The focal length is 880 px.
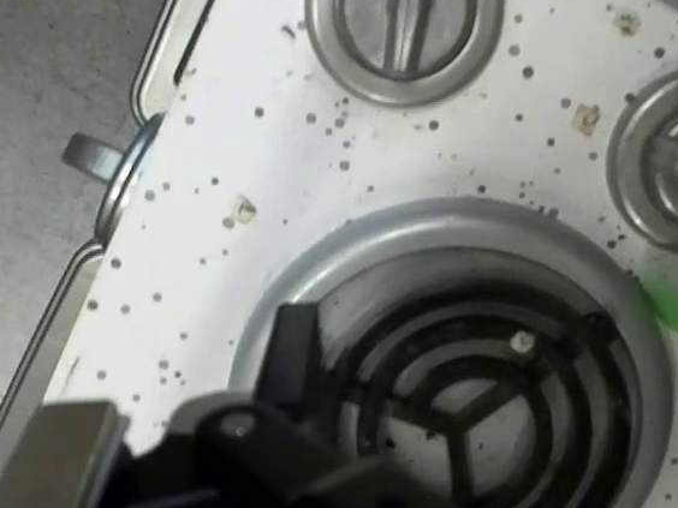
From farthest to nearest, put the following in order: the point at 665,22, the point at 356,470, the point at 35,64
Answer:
the point at 35,64 → the point at 665,22 → the point at 356,470

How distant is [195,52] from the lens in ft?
0.833

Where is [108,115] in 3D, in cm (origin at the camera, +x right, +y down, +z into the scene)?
(-21.1, -12.8, 83.5)

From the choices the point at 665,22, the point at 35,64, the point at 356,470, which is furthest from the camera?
the point at 35,64

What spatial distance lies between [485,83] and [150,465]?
6.79 inches

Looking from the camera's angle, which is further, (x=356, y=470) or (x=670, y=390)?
(x=670, y=390)

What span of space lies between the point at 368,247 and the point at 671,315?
0.327 ft

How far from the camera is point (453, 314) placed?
0.264m

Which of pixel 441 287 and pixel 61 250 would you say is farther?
pixel 61 250

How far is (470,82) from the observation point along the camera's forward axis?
0.253m

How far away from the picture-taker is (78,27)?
2.665 ft

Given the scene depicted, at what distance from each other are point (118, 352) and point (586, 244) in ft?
0.485

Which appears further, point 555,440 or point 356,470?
point 555,440

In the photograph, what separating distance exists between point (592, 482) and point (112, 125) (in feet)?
2.161

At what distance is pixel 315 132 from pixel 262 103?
0.017 metres

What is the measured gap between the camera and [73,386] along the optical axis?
0.931 feet

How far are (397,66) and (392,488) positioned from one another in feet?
0.570

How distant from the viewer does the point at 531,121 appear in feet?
0.840

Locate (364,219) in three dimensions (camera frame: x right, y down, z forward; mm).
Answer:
(8, -11, 265)

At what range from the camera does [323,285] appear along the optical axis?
26.2 centimetres

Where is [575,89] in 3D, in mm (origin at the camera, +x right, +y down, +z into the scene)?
(69, -48, 253)

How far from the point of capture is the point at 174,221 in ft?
0.879

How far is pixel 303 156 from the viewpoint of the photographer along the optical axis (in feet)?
0.857
